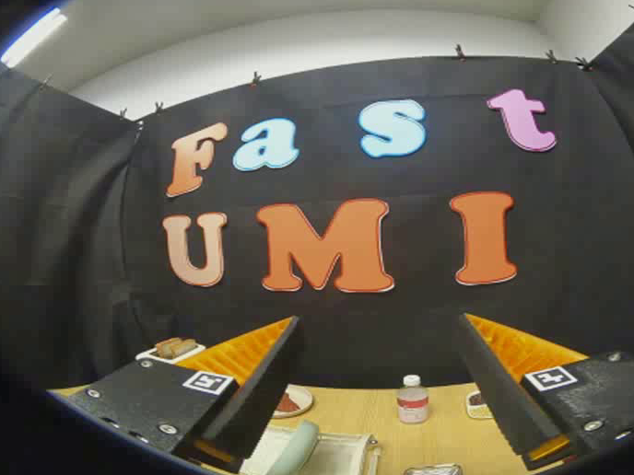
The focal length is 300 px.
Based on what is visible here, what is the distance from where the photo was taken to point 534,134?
0.564m

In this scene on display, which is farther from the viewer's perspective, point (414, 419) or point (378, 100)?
point (378, 100)

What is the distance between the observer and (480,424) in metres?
0.477

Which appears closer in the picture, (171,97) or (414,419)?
(414,419)

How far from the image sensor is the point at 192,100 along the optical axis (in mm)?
903

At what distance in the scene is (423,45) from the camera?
75.1 centimetres

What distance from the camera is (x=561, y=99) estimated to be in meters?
0.531

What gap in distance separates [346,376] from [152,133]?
3.655ft

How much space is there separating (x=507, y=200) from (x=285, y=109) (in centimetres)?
64.6

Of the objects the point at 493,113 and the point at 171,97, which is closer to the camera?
the point at 493,113

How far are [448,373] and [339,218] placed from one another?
0.512 meters

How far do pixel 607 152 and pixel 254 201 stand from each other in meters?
0.983

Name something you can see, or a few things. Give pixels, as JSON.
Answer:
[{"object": "desk", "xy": [432, 444]}]

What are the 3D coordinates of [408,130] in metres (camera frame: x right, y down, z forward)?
(0.215, -0.298, 0.661)

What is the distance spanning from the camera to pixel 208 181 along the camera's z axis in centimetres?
84.5

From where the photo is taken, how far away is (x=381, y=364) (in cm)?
66.7

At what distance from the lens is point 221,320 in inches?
32.07

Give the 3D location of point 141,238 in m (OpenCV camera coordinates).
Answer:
(-0.612, 0.017, 0.920)
